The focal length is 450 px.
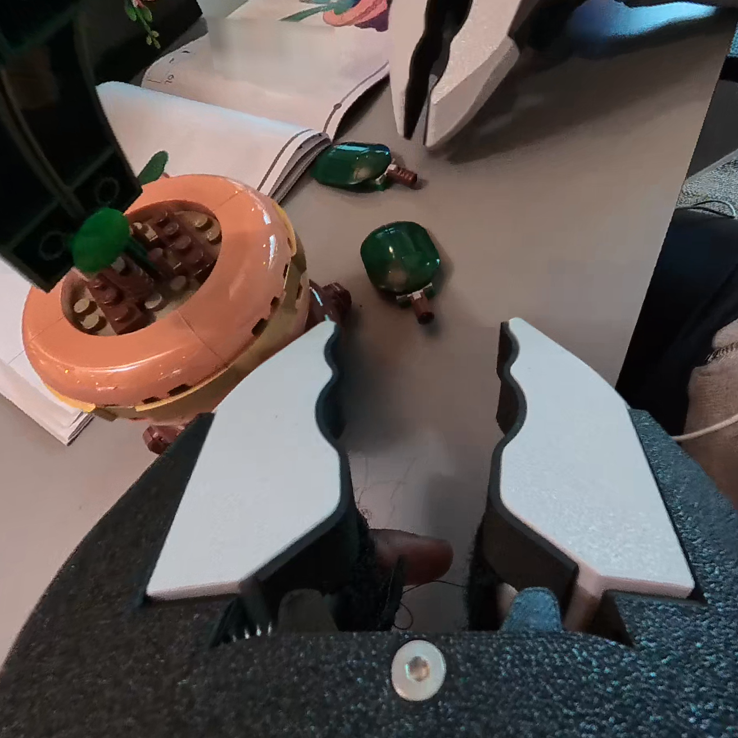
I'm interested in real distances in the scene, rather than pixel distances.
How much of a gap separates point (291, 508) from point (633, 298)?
15.5cm

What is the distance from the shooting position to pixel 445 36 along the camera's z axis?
0.221 meters

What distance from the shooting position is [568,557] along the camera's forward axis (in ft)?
0.205

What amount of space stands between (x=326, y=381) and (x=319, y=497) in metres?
0.032

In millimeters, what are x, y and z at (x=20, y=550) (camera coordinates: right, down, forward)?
(-130, 68, 190)

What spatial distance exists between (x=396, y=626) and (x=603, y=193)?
192 mm

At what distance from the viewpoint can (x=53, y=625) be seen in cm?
6.4

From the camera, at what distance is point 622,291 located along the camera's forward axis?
16.8cm

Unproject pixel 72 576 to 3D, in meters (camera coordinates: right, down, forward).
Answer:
(-0.041, 0.029, 0.069)

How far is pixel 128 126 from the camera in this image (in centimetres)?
29.4

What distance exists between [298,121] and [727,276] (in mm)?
286

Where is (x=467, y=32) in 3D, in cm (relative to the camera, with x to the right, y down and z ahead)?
(4.3, -14.5, 18.7)

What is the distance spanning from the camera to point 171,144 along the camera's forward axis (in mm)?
277

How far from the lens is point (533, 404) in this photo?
0.090 meters

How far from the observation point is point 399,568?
119 millimetres

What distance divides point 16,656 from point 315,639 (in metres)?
0.037

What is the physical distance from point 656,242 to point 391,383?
124 mm

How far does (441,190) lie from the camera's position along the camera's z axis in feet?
0.718
